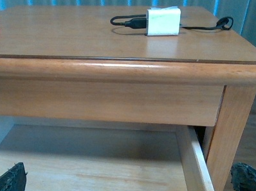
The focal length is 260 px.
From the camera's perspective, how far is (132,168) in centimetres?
42.0

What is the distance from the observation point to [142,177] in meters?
0.402

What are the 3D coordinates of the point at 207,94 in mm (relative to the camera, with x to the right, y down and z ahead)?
(96, -1, 320)

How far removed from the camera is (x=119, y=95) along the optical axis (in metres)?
0.324

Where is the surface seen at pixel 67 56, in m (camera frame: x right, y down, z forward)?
(-0.072, -0.046, 0.305)

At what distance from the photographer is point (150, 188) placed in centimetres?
38.4

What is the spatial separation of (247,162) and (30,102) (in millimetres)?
856

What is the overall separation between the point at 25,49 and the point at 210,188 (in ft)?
0.943

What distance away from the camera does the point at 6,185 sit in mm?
78

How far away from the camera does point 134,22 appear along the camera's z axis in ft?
1.305

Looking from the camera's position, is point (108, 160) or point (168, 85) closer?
point (168, 85)

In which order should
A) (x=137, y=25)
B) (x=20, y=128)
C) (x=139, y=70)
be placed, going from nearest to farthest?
(x=139, y=70) → (x=137, y=25) → (x=20, y=128)

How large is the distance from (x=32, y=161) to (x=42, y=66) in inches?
8.17

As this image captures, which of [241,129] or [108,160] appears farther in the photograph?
[108,160]

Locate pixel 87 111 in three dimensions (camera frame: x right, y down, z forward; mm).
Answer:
(-55, 21, 338)

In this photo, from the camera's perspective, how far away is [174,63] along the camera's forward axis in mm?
300

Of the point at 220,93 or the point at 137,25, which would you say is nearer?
the point at 220,93

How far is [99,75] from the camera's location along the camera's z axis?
301mm

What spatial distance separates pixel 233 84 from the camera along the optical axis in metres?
0.309

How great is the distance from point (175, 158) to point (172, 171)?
0.034 meters

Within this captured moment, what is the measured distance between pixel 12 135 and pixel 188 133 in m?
0.333

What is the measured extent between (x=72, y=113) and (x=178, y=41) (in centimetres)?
17.6

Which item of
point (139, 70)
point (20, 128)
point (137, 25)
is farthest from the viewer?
point (20, 128)
